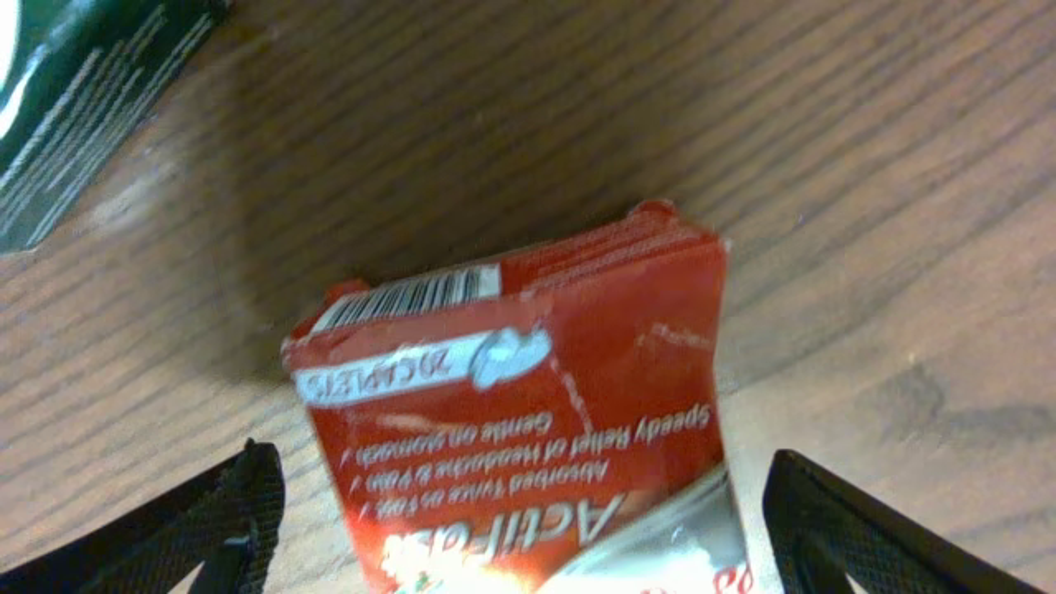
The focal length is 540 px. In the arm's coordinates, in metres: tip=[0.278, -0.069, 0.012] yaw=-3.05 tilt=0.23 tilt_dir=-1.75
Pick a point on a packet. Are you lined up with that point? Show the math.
Packet: pixel (504, 380)
Going straight down, the gripper lands at: (521, 491)
Error right in the image ≈ -0.003 m
Error up in the image ≈ 0.026 m
Image right, in the arm's axes = (cos(yaw), sin(yaw)) = (cos(-3.05), sin(-3.05)) = (-0.996, -0.091)
Image up, in the arm's axes = (-sin(yaw), cos(yaw)) = (0.091, -0.996)
Move = error right * image right + error up * image up = -0.003 * (-0.996, -0.091) + 0.026 * (0.091, -0.996) = (0.005, -0.026) m
New position = tip + move = (0.278, -0.069) + (0.005, -0.026) = (0.283, -0.095) m
Length of the move = sqrt(0.005^2 + (-0.026)^2) = 0.026 m
Lined up (within 0.02 m)? 0.026 >= 0.02, so no
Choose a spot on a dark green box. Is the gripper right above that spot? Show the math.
Dark green box: pixel (93, 51)
Going straight down, the gripper lands at: (521, 491)
Error right in the image ≈ -0.066 m
Error up in the image ≈ 0.073 m
Image right, in the arm's axes = (cos(yaw), sin(yaw)) = (cos(-3.05), sin(-3.05)) = (-0.996, -0.091)
Image up, in the arm's axes = (-sin(yaw), cos(yaw)) = (0.091, -0.996)
Move = error right * image right + error up * image up = -0.066 * (-0.996, -0.091) + 0.073 * (0.091, -0.996) = (0.072, -0.067) m
New position = tip + move = (0.278, -0.069) + (0.072, -0.067) = (0.350, -0.136) m
Length of the move = sqrt(0.072^2 + (-0.067)^2) = 0.098 m
Lined up (within 0.02 m)? 0.098 >= 0.02, so no
